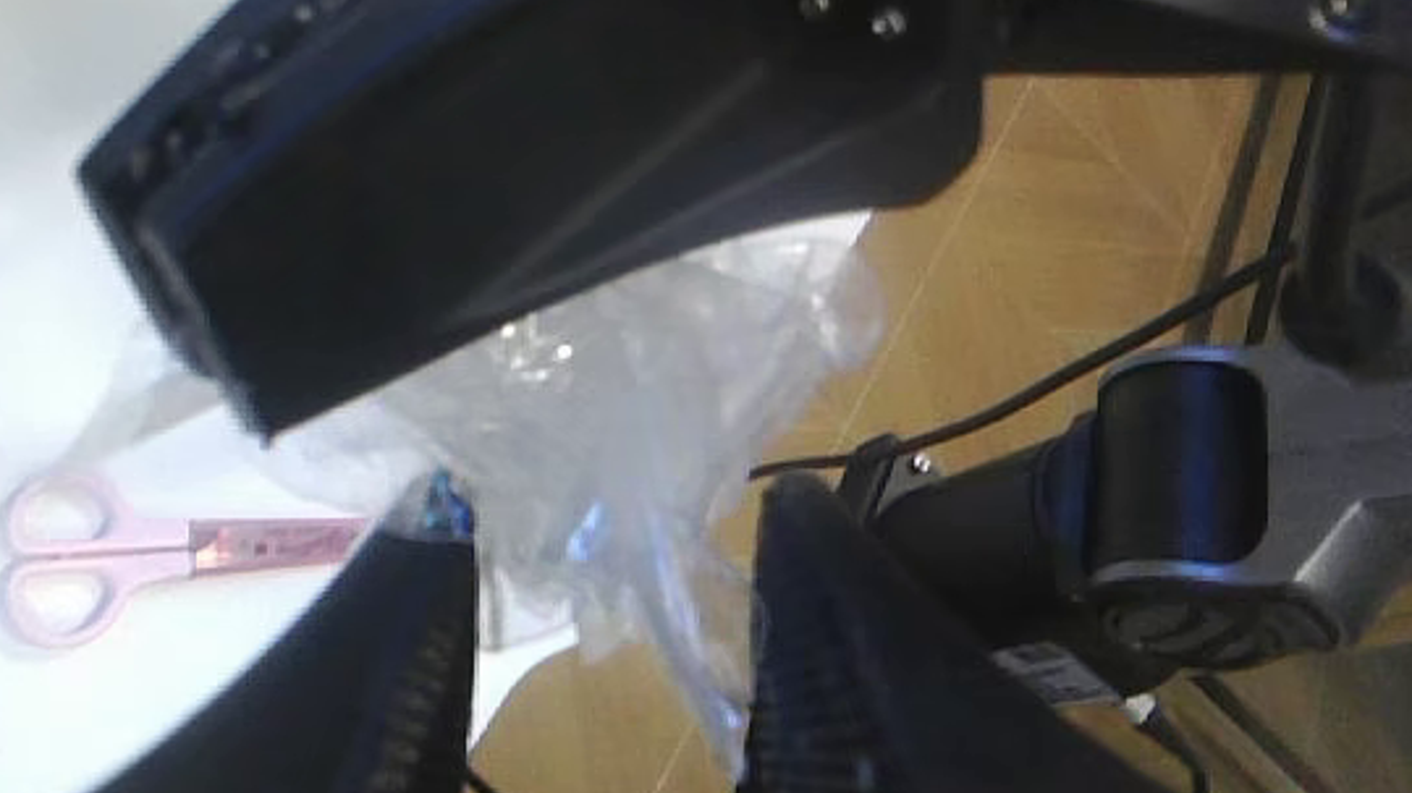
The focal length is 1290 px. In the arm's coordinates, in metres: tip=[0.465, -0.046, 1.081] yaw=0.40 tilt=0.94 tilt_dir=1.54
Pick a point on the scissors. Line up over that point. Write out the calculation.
Scissors: at (132, 553)
Where the gripper would land: (45, 758)
Gap right in the image: about 0.013 m
Gap up in the image: about 0.060 m
Image right, in the arm's axes = (cos(yaw), sin(yaw)) = (cos(0.40), sin(0.40)) = (0.921, 0.389)
Image up, in the arm's axes = (-sin(yaw), cos(yaw)) = (-0.389, 0.921)
Move = gap right * image right + gap up * image up = 0.013 * (0.921, 0.389) + 0.060 * (-0.389, 0.921) = (-0.011, 0.060) m
Target = tip + move = (0.465, -0.046) + (-0.011, 0.060) = (0.454, 0.014) m
Length of the move = sqrt((-0.011)^2 + 0.060^2) = 0.061 m
Lined up before the move (within 0.02 m)? 0.061 >= 0.02, so no
